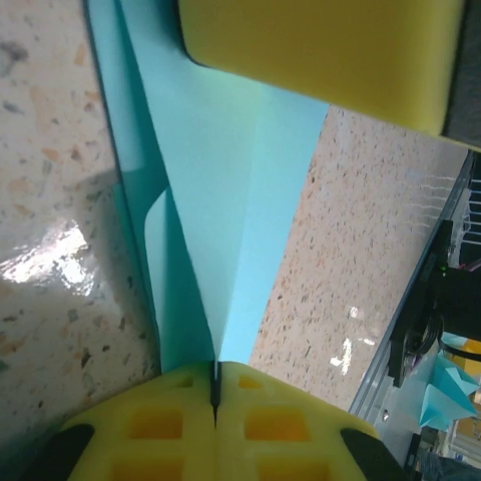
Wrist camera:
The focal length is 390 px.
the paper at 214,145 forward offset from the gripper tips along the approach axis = 1.1 cm
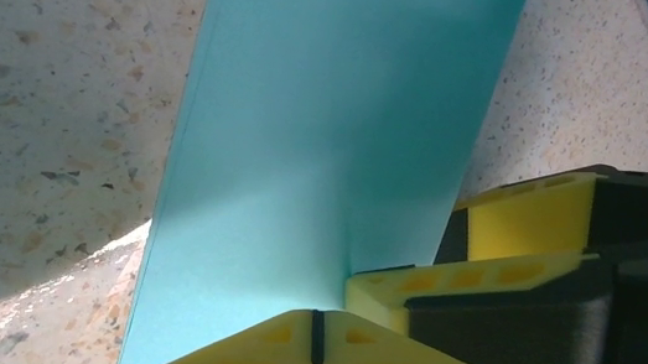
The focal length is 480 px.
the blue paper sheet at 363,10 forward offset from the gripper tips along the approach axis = 6.4 cm
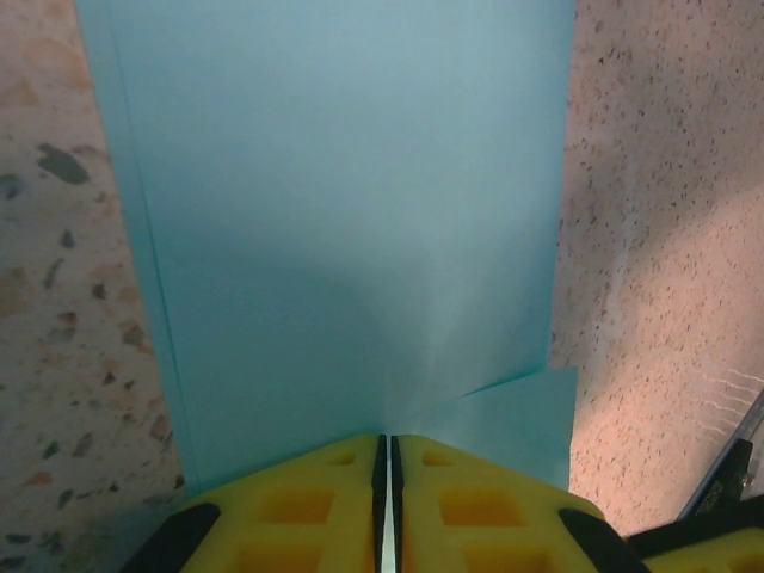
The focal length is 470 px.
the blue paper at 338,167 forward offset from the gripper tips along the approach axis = 0.7 cm
